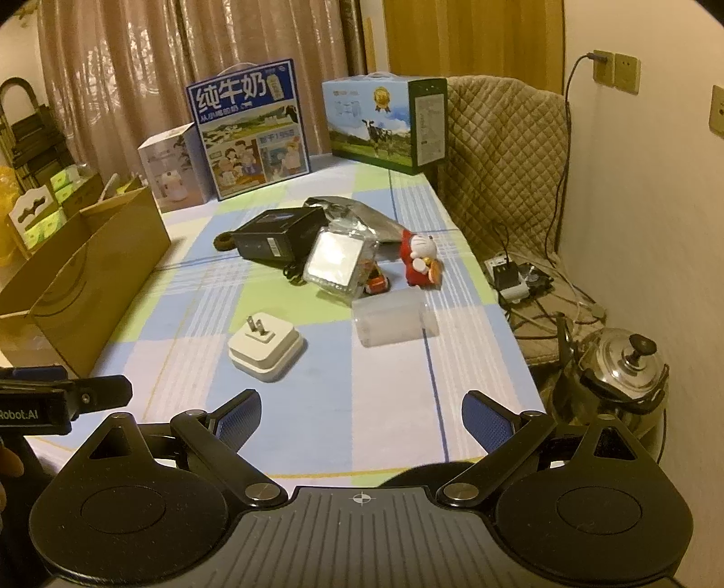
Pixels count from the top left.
| the checked tablecloth at x=362, y=385 depth estimate | 30.9 cm. |
| spatial distance the checked tablecloth at x=362, y=385 to the quilted chair cover at x=502, y=158 | 77.2 cm. |
| deeper of the quilted chair cover at x=502, y=158 and pixel x=359, y=120 | The quilted chair cover at x=502, y=158. |
| which farther pixel x=330, y=191 or the steel kettle at x=620, y=367 | Pixel x=330, y=191. |
| pixel x=577, y=78 distance from lens | 60.5 cm. |
